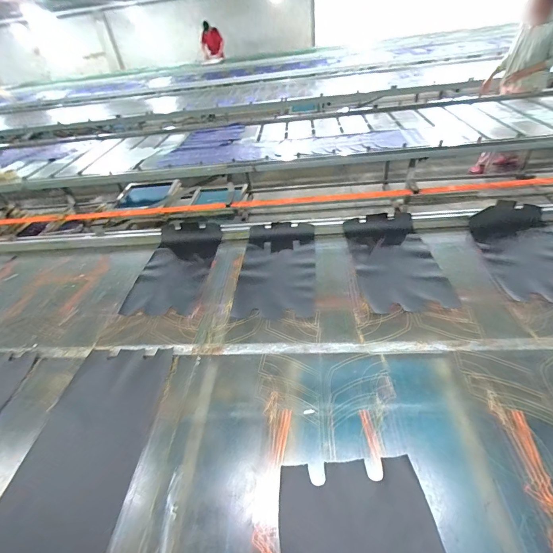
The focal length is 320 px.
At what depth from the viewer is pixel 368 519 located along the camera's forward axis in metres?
0.65

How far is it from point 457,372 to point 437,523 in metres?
0.39

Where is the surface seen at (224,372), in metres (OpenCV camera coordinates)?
(-0.158, 0.292, 0.959)

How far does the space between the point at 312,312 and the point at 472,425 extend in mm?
537

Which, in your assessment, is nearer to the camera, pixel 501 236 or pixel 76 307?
pixel 76 307

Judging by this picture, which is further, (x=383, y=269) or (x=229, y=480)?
(x=383, y=269)

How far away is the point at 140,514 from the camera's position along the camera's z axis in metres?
0.69

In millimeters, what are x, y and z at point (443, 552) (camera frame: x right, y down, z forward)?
(314, 520, 593)

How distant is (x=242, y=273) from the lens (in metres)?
1.32

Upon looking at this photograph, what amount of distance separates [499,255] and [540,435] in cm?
74.0

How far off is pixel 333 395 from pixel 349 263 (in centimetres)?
60.3

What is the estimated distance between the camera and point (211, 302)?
47.05 inches

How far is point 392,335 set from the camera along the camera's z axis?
100.8cm

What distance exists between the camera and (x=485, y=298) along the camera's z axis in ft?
3.53

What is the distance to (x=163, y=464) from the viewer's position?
760 mm

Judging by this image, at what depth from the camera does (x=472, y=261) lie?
1.24 m

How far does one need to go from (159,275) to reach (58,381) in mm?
520

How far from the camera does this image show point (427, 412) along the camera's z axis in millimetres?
804

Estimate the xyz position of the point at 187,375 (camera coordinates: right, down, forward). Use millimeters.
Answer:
(-270, 301, 957)

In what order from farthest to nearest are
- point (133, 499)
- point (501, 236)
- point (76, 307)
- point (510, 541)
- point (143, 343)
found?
point (501, 236), point (76, 307), point (143, 343), point (133, 499), point (510, 541)

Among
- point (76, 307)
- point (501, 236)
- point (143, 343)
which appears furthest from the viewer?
point (501, 236)

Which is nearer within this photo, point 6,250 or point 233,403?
point 233,403

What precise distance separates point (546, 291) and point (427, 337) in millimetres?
484
